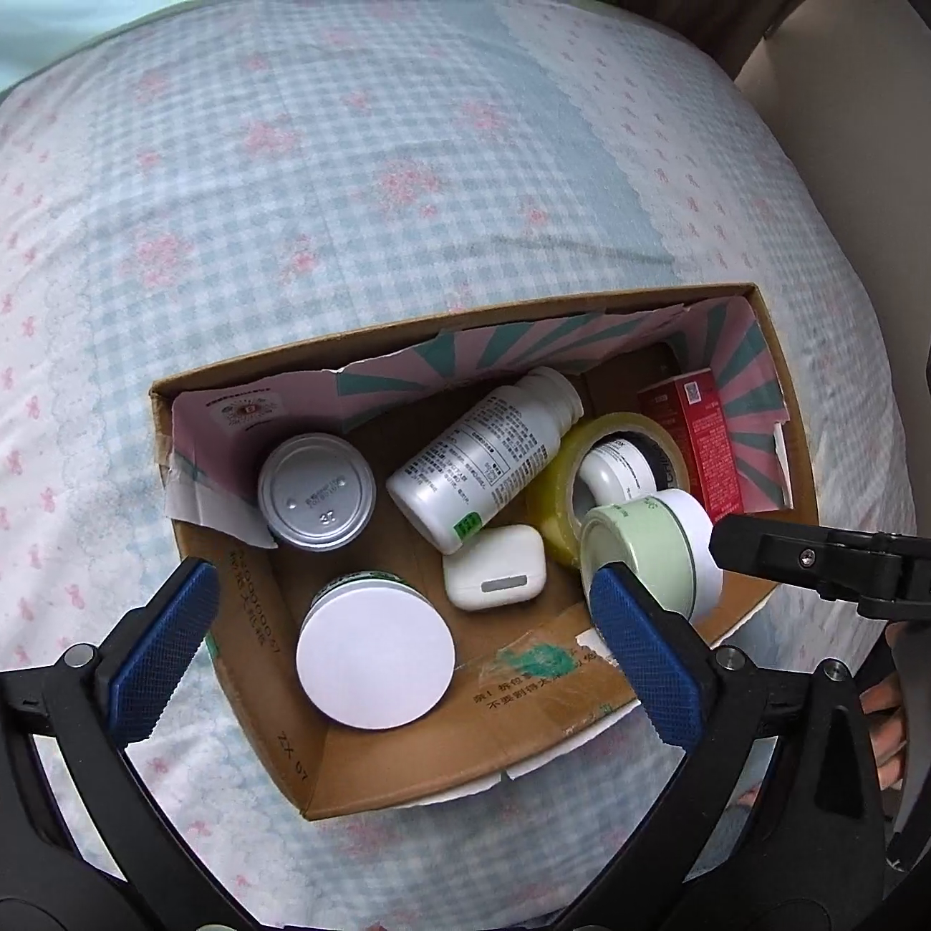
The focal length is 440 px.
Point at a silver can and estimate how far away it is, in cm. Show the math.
Location: (315, 493)
Edges: (290, 439), (343, 545)
Size in the image = √((343 - 290)² + (545 - 439)²) = 119 px
Actual size ≈ 5.2 cm
Distance from the camera = focal length · actual size / size in the image = 440 · 5.2 / 119 = 19.2 cm
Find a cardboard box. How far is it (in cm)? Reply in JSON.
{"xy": [278, 708], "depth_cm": 14.2}
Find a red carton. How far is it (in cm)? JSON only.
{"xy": [697, 429], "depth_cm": 23.2}
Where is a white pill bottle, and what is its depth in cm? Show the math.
Location: (482, 458)
Edges: (459, 418), (523, 489)
Size in the image = √((523 - 459)² + (489 - 418)²) = 96 px
Actual size ≈ 4.6 cm
Distance from the camera = focal length · actual size / size in the image = 440 · 4.6 / 96 = 21.1 cm
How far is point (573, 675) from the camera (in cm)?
17.0
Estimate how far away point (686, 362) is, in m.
0.265
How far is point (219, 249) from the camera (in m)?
0.237
